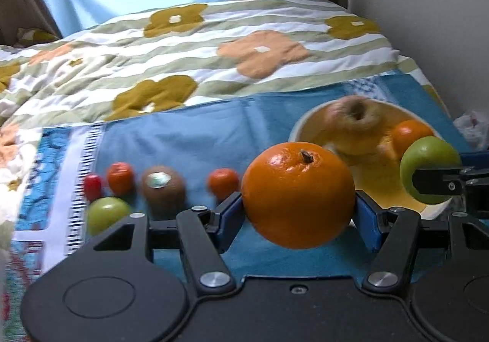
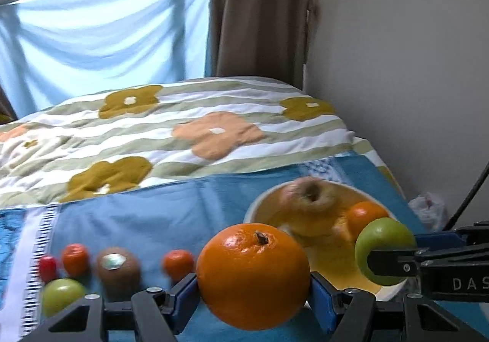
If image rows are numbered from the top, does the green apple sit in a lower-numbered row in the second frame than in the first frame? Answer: no
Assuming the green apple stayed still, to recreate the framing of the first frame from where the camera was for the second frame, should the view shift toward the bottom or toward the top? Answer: toward the bottom
